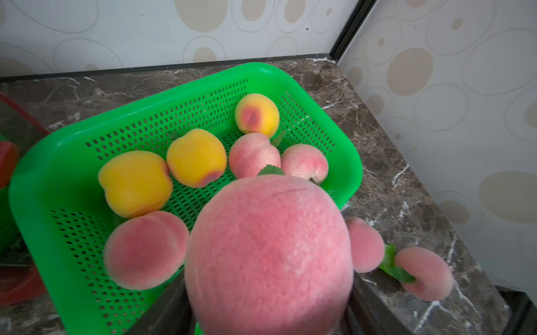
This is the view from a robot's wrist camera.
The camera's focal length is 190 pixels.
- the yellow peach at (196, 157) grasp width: 3.0 inches
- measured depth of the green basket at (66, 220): 7.6 inches
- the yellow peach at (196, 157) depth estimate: 9.9 inches
